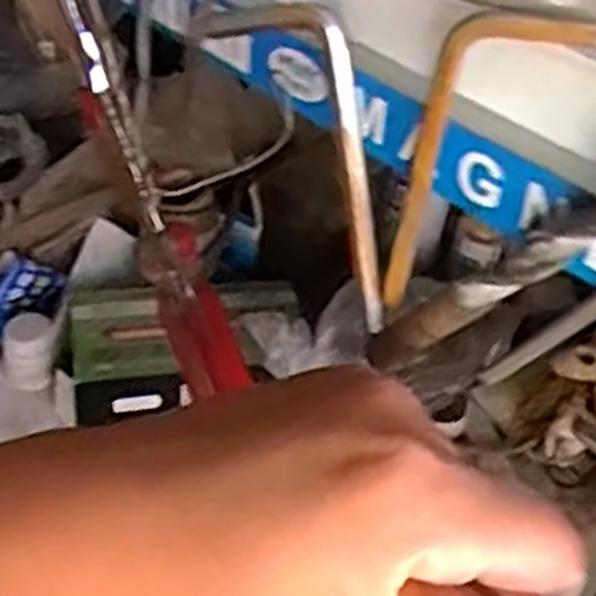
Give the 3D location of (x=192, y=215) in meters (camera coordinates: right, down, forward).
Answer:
(-0.074, -0.059, 0.677)

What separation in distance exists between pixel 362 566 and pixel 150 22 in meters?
0.171

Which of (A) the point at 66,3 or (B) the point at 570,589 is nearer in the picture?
(B) the point at 570,589

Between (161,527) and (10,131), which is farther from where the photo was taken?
(10,131)

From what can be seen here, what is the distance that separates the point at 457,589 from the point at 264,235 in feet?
1.838

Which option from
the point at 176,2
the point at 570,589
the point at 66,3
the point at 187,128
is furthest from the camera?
the point at 187,128

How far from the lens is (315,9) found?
22.4 cm

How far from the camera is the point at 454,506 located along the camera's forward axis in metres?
0.196

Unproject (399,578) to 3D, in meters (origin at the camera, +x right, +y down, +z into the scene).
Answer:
(0.020, 0.056, 0.194)

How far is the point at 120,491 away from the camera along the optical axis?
217mm

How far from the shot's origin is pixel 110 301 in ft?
2.236

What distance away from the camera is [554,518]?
205 millimetres

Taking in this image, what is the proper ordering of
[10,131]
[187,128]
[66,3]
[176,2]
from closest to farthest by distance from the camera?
[176,2] < [66,3] < [187,128] < [10,131]

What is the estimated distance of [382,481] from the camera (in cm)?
19.6

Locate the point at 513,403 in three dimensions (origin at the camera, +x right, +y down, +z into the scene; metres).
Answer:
(0.156, 0.077, 0.694)

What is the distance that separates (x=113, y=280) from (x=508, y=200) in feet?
1.703

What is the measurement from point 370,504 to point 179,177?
527 mm

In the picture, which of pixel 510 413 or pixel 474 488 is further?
pixel 510 413

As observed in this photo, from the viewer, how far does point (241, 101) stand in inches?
26.13

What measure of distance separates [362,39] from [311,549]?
11.9cm

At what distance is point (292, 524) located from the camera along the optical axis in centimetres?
20.0

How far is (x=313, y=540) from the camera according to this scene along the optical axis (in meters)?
0.198
